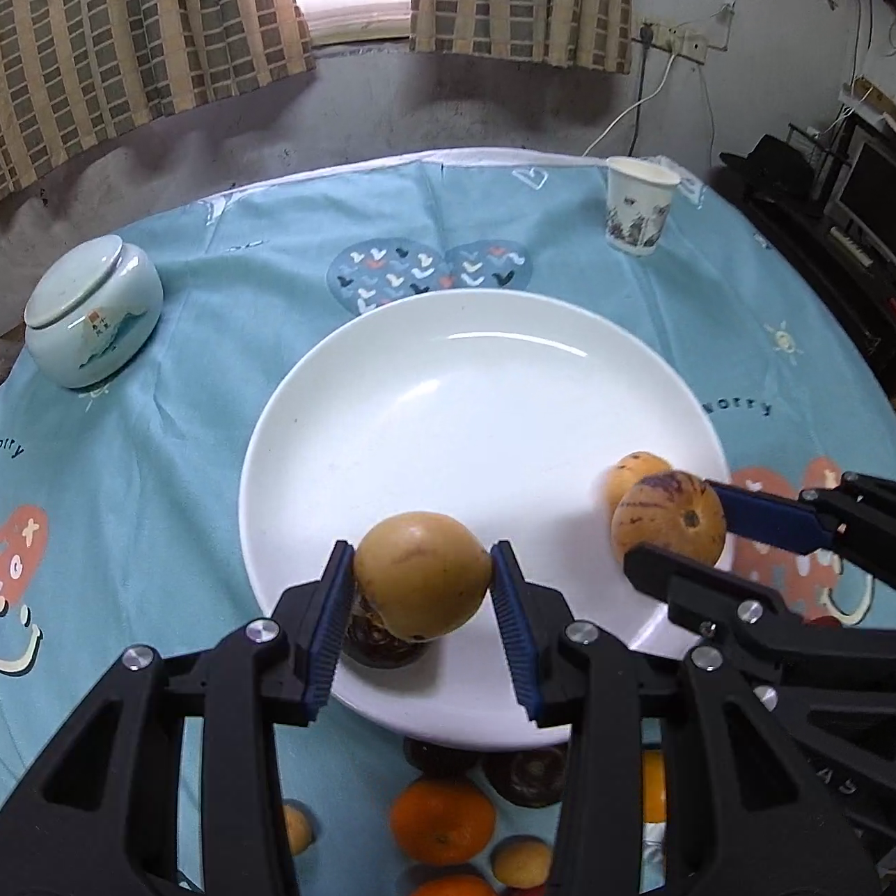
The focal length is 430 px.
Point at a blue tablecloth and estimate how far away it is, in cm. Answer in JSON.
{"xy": [156, 418], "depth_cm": 25.6}
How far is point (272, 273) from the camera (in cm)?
32.5
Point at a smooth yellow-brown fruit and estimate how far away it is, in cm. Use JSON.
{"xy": [422, 573], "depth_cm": 10.4}
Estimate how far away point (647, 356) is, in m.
0.23
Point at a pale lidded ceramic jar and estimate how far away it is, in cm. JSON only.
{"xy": [94, 317], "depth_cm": 23.9}
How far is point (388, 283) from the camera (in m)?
0.32
